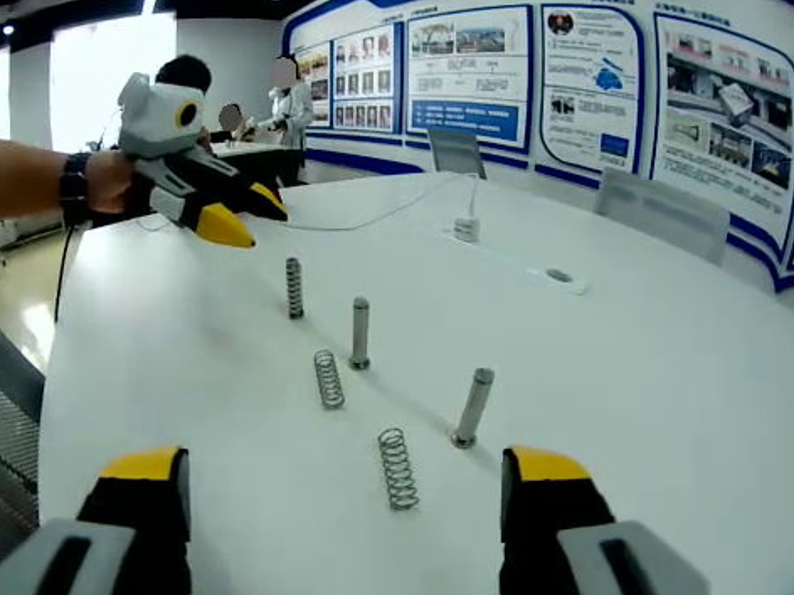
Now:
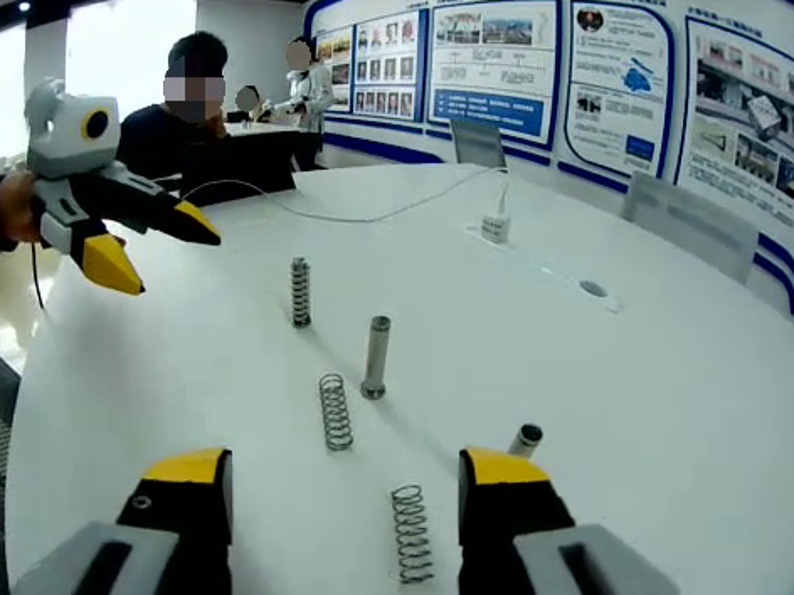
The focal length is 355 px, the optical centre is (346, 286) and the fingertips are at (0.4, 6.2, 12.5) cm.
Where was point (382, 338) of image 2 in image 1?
[364, 316]
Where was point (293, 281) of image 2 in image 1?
[288, 278]
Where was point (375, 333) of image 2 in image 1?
[358, 311]
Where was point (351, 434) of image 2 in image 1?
[343, 397]
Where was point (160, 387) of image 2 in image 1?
[174, 371]
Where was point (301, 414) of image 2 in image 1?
[300, 384]
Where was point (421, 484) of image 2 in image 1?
[401, 428]
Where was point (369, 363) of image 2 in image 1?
[354, 339]
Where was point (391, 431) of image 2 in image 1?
[377, 394]
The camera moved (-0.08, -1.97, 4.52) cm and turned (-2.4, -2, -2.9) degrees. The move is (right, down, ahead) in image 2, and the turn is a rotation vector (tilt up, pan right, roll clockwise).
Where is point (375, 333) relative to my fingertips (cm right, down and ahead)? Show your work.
Match in image 1: (358, 311)
Lens distortion: small
Corrected for the turn = (358, 311) rotated by (2.4, 2, 2.9) degrees = (369, 297)
Parallax in y = 297 − 333 = -36 px
Pixels from centre = 297 − 286 = 11 px
Depth = (focal length × move down − pixels from centre × move ahead) ÷ parallax = (355 × (-1.97) − 11 × 4.52) ÷ (-36) = (-699.35 − 49.72) ÷ (-36) = -749.07 ÷ (-36) = 20.8 cm
Right of the camera = (x − centre x) × depth ÷ focal length = (375 − 346) × 20.8 ÷ 355 = 1.7 cm
Down from the camera = (y − centre y) × depth ÷ focal length = (333 − 286) × 20.8 ÷ 355 = 2.8 cm
Offset = (right, down, depth) − fingertips = (1.7, 2.8, 20.8) − (0.4, 6.2, 12.5) = (1.3, -3.4, 8.3) cm
Would closing now pinch that exact spot? no
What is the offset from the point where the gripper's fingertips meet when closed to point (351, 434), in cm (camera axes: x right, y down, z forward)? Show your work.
Match in image 1: (343, 397)
Lens distortion: too large to triangulate
Depth ≈ 19.2 cm
Right of the camera ≈ 0.3 cm
Down from the camera ≈ 8.5 cm
Offset = (right, down, depth) − fingertips = (0.3, 8.5, 19.2) − (0.4, 6.2, 12.5) = (-0.1, 2.3, 6.7) cm
Would closing now pinch that exact spot? no
